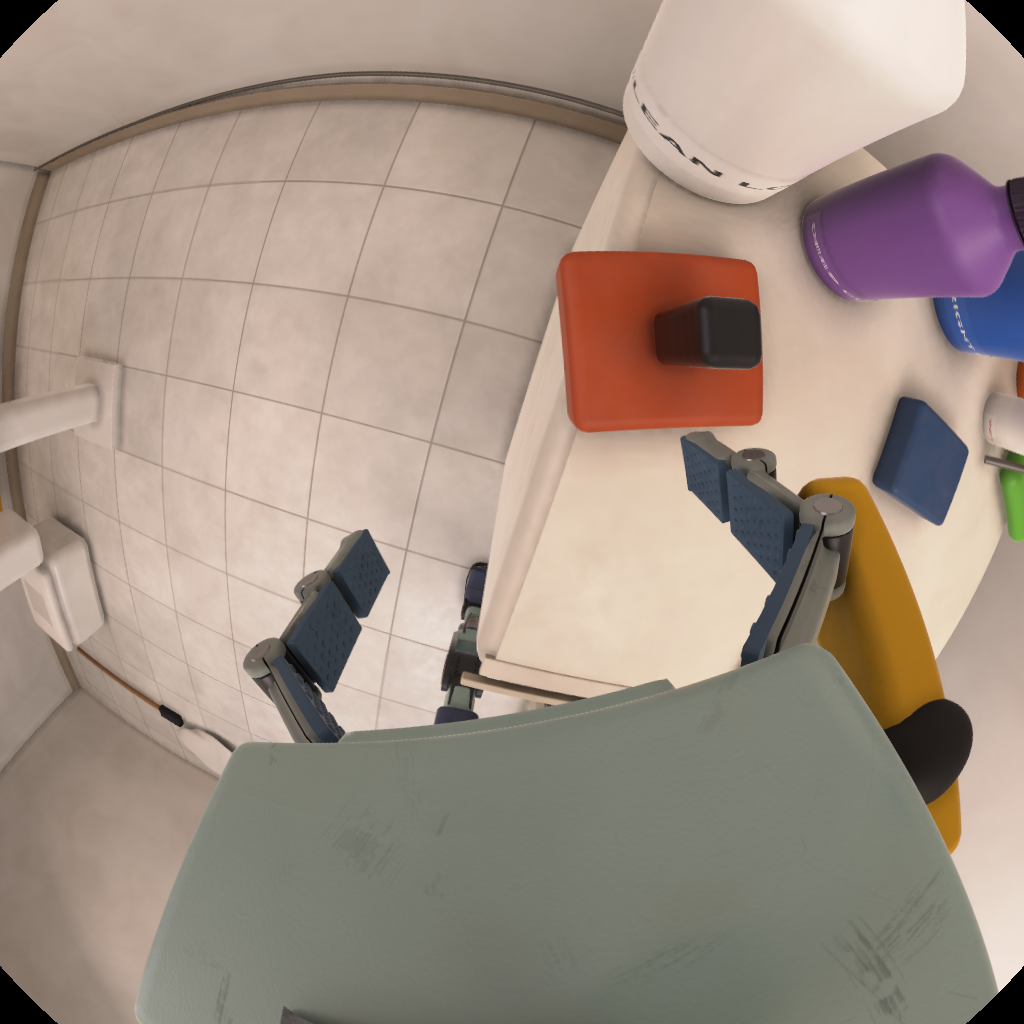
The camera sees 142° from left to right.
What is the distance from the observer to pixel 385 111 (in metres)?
0.790

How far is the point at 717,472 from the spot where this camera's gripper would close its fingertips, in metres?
0.078

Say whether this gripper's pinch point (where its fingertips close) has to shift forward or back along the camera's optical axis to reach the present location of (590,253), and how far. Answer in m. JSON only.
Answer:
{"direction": "forward", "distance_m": 0.046}

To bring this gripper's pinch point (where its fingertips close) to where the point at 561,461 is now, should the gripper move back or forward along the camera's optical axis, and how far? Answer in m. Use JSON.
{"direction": "forward", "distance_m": 0.145}

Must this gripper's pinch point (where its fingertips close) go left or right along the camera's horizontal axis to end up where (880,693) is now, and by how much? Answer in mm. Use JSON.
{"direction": "right", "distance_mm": 88}

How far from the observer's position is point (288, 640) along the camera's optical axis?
0.111 meters

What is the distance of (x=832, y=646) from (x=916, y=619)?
2.8cm

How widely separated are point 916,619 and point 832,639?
0.028m

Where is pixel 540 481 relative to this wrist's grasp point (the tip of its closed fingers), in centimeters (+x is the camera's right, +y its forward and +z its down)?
(1.7, 15.9, -2.3)

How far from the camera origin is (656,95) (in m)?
0.151

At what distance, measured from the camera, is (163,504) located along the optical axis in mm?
1258

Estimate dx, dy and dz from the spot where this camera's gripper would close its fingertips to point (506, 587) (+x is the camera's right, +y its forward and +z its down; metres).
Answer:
(-0.010, 0.192, 0.068)

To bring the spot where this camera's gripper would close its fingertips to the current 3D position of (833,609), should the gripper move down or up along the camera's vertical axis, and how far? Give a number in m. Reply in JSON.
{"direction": "down", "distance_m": 0.029}

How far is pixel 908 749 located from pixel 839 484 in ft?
0.266

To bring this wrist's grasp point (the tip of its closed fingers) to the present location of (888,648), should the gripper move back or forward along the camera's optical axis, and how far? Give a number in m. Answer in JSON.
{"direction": "back", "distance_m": 0.099}

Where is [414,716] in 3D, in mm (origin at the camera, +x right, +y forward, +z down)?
(-412, 1566, 865)

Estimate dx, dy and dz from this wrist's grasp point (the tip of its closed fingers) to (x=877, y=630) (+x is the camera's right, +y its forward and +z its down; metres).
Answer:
(0.090, -0.095, 0.032)

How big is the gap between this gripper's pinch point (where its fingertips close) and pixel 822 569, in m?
0.116

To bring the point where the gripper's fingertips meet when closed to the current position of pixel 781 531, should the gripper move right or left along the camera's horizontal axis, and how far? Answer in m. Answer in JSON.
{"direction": "right", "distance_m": 0.065}

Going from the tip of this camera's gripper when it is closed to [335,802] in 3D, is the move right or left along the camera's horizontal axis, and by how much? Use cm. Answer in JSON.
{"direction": "left", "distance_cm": 2.8}
